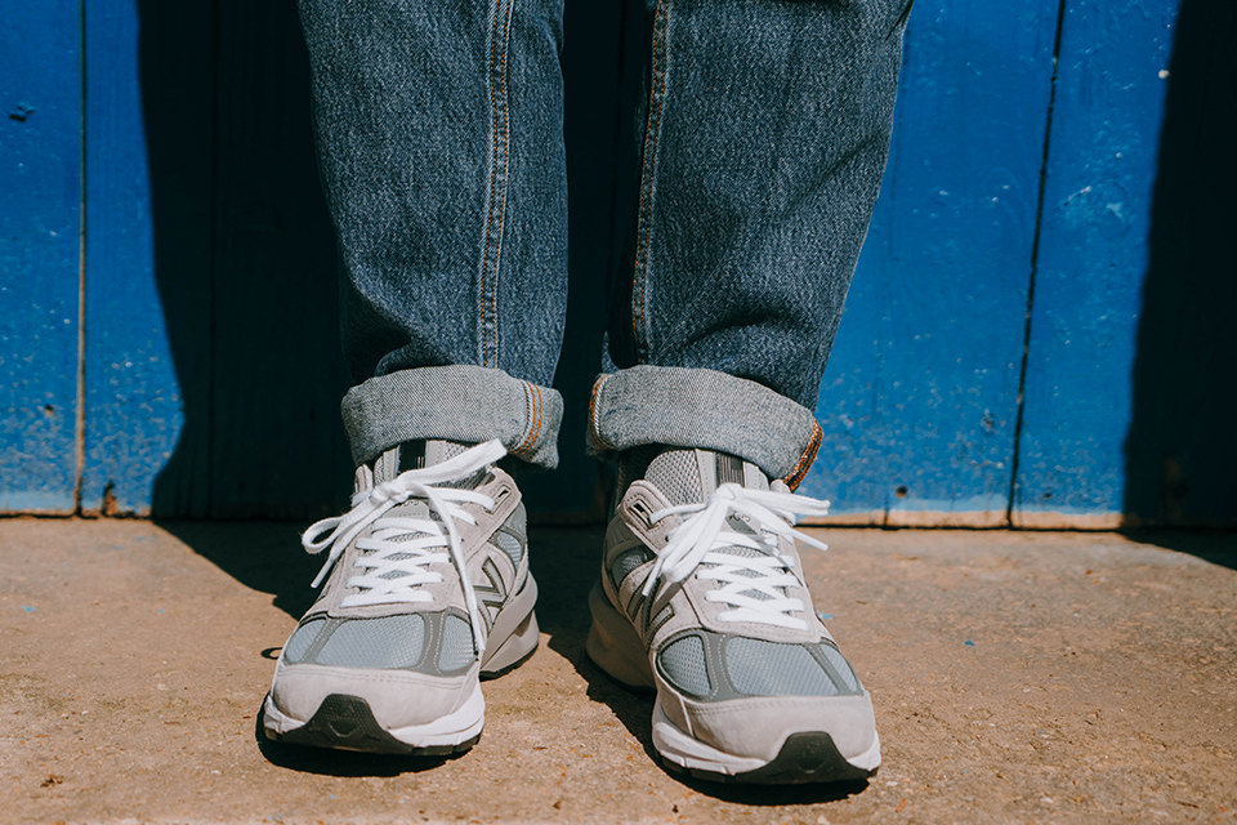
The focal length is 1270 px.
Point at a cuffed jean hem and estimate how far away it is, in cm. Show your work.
Location: (702, 418)
Edge pixels: (592, 400), (821, 436)
Span in the image = √((821 − 592)² + (436 − 400)²) = 232 px
Real span ≈ 13.1 cm
Depth = focal length × real span ÷ span in the image = 1270 × 13.1 ÷ 232 = 71.7 cm
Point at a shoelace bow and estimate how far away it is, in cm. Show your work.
Location: (393, 531)
Edge pixels: (313, 585), (504, 454)
Span in the image = √((504 − 313)² + (585 − 454)²) = 232 px
Real span ≈ 12.8 cm
Depth = focal length × real span ÷ span in the image = 1270 × 12.8 ÷ 232 = 70.1 cm
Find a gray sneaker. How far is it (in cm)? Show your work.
Location: (727, 628)
Edge pixels: (650, 465), (802, 780)
Span in the image = √((802 − 650)² + (780 − 465)²) = 350 px
Real span ≈ 18.3 cm
Depth = focal length × real span ÷ span in the image = 1270 × 18.3 ÷ 350 = 66.4 cm
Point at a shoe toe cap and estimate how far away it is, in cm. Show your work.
Location: (776, 722)
Edge pixels: (665, 712), (874, 725)
Span in the image = √((874 − 665)² + (725 − 712)²) = 209 px
Real span ≈ 10.0 cm
Depth = focal length × real span ÷ span in the image = 1270 × 10.0 ÷ 209 = 60.8 cm
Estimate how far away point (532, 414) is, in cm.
75.0
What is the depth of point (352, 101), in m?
0.708
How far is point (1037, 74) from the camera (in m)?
0.986
